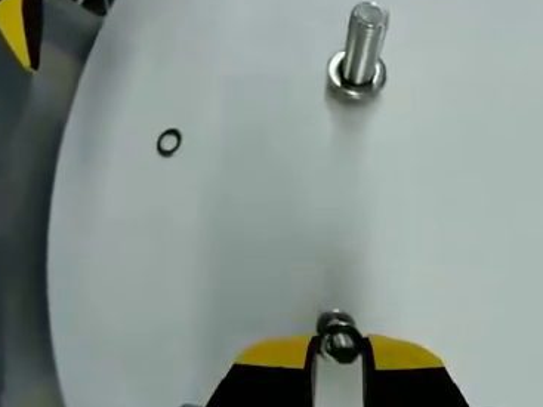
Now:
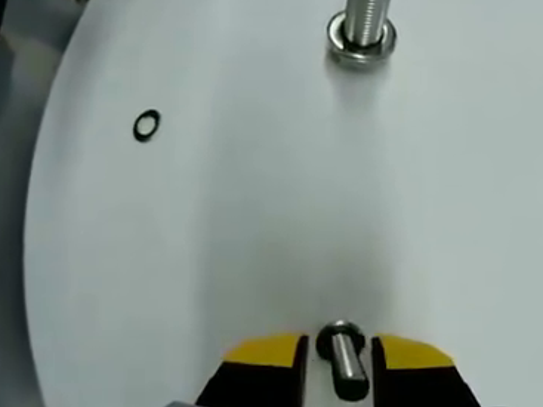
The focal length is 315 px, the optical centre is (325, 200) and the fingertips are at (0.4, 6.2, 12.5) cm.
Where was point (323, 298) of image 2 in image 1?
[318, 299]
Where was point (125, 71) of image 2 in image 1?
[145, 88]
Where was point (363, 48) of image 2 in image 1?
[357, 85]
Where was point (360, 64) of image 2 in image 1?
[354, 99]
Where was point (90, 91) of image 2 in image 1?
[113, 105]
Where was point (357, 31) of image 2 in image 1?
[352, 72]
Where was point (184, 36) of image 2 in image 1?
[200, 60]
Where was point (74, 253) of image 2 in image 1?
[97, 253]
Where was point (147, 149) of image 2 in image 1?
[168, 164]
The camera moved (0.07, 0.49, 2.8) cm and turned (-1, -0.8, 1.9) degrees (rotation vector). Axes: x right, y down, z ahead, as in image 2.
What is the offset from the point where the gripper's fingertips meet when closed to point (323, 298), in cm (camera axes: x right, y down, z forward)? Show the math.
In image 1: (318, 299)
Lens distortion: small
Corrected for the turn = (318, 299) rotated by (1, 0.8, -1.9) degrees = (326, 293)
Disparity in y = 293 - 298 = -5 px, too small to triangulate
Depth ≈ 13.3 cm
Right of the camera = (x - centre x) * depth / focal length = (323 - 325) * 13.3 / 315 = -0.1 cm
Down from the camera = (y - centre y) * depth / focal length = (298 - 200) * 13.3 / 315 = 4.1 cm
Offset = (right, down, depth) - fingertips = (-0.1, 4.1, 13.3) - (0.4, 6.2, 12.5) = (-0.5, -2.1, 0.8) cm
Between the fingers? no
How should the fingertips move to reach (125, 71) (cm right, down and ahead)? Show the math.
In image 1: (145, 88)
Lens distortion: too large to triangulate
Depth ≈ 15.6 cm
Right of the camera ≈ -12.6 cm
Down from the camera ≈ -8.1 cm
Offset = (right, down, depth) - fingertips = (-12.6, -8.1, 15.6) - (0.4, 6.2, 12.5) = (-13.0, -14.3, 3.1) cm
Between the fingers? no
